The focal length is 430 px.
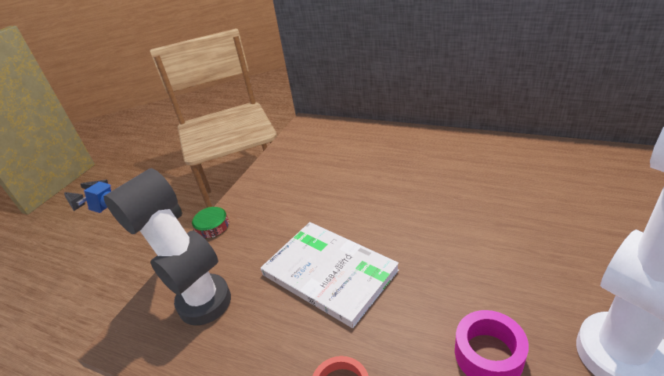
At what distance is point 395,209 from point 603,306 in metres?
0.458

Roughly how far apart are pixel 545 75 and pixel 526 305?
0.627 m

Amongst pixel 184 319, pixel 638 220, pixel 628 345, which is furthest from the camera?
pixel 638 220

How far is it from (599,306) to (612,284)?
0.223 meters

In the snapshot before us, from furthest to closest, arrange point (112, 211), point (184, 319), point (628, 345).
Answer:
point (184, 319)
point (112, 211)
point (628, 345)

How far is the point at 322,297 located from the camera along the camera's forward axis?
83.4 centimetres

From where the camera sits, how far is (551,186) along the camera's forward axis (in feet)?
3.397

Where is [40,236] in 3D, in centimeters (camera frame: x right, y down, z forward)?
(-161.7, 26.7, 238.0)

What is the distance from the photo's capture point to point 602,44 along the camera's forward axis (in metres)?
1.013

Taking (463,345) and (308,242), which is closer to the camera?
(463,345)

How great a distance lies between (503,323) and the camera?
2.344ft

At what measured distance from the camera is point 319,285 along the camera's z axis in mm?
857

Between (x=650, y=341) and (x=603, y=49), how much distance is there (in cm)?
71.0

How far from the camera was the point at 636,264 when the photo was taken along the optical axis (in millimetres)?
560

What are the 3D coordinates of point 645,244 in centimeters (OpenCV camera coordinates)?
(39.7, 7.1, 54.4)

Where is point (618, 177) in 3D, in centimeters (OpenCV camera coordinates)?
(68.8, -2.5, 103.0)

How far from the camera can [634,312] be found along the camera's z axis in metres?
0.592

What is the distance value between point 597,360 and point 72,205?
1.128 metres

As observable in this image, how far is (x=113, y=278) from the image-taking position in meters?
2.052

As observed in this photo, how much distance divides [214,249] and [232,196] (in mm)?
197

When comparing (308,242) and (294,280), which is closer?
(294,280)

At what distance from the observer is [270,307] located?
2.815 feet
